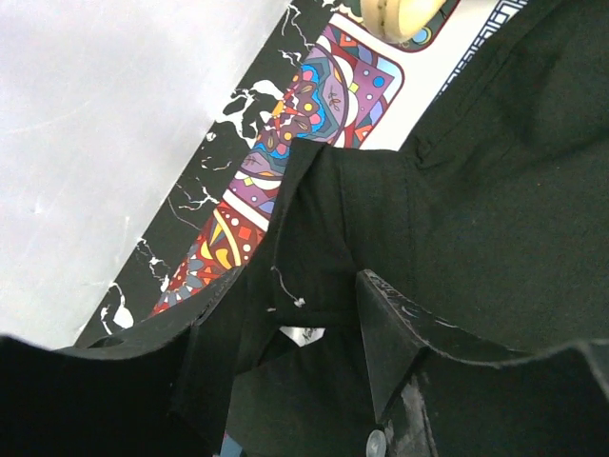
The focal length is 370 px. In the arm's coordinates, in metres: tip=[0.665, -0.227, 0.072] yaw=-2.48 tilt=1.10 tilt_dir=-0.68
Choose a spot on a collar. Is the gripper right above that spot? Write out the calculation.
Collar: at (324, 219)
Going straight down, the gripper lands at: (314, 281)
Offset right in the picture ≈ 0.003 m
Offset up in the picture ≈ 0.028 m
Picture right, in the arm's axes = (cos(yaw), sin(yaw)) = (cos(-2.48), sin(-2.48)) = (-0.789, -0.614)
Picture up, in the arm's axes = (-sin(yaw), cos(yaw)) = (0.614, -0.789)
Move = offset right · picture right + offset up · picture up = 0.003 · (-0.789, -0.614) + 0.028 · (0.614, -0.789) = (0.015, -0.024) m
Target = tip + move = (0.665, -0.227) + (0.015, -0.024) = (0.680, -0.251) m
Length of the move = √(0.015² + (-0.024)²) = 0.028 m
Lined up (within 0.02 m)? 0.028 ≥ 0.02, so no
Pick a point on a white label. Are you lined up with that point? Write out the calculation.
White label: at (303, 334)
Going straight down, the gripper lands at: (314, 281)
Offset right in the picture ≈ -0.011 m
Offset up in the picture ≈ -0.024 m
Picture right, in the arm's axes = (cos(yaw), sin(yaw)) = (cos(-2.48), sin(-2.48)) = (-0.789, -0.614)
Picture up, in the arm's axes = (-sin(yaw), cos(yaw)) = (0.614, -0.789)
Move = offset right · picture right + offset up · picture up = -0.011 · (-0.789, -0.614) + (-0.024) · (0.614, -0.789) = (-0.006, 0.026) m
Target = tip + move = (0.665, -0.227) + (-0.006, 0.026) = (0.659, -0.201) m
Length of the move = √((-0.006)² + 0.026²) = 0.027 m
Lined up (within 0.02 m)? 0.027 ≥ 0.02, so no
